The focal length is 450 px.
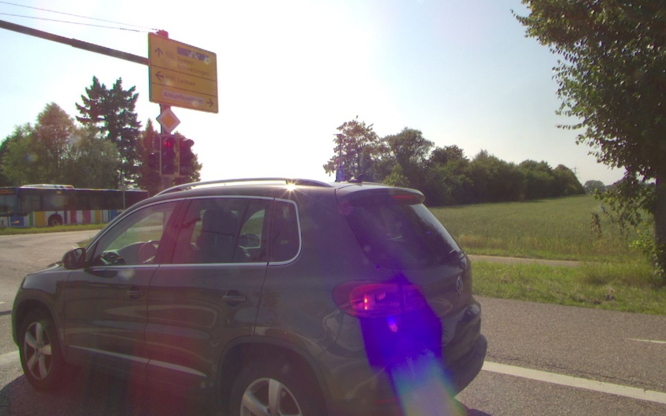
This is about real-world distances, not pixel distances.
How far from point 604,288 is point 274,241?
7.29 m

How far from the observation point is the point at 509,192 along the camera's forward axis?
65.2 meters

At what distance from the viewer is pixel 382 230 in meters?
2.59

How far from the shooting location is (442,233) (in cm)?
310

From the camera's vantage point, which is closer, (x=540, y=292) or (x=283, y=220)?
(x=283, y=220)

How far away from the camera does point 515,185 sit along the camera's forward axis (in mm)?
60568

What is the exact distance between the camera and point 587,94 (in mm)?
8238

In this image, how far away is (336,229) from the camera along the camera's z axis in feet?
8.09

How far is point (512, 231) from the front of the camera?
16680 millimetres

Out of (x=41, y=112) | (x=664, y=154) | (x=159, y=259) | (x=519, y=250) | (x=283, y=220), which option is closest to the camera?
(x=283, y=220)

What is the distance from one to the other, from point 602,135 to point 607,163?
650 millimetres

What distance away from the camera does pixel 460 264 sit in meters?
2.83

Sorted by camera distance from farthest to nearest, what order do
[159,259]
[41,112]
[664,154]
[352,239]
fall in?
[41,112] → [664,154] → [159,259] → [352,239]

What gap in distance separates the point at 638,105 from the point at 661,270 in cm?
285

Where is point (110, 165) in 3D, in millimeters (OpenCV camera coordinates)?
(-24269, -4462, 50363)

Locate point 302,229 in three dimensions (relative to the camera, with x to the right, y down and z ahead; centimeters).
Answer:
(-17, 12, 255)

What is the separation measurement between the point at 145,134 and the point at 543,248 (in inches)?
2242

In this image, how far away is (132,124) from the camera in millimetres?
62407

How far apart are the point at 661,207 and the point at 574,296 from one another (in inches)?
101

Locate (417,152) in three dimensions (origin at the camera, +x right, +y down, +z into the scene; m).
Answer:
(8.91, -5.63, 46.96)

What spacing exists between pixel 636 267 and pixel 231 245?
8334 mm

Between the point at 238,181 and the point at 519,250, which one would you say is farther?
the point at 519,250
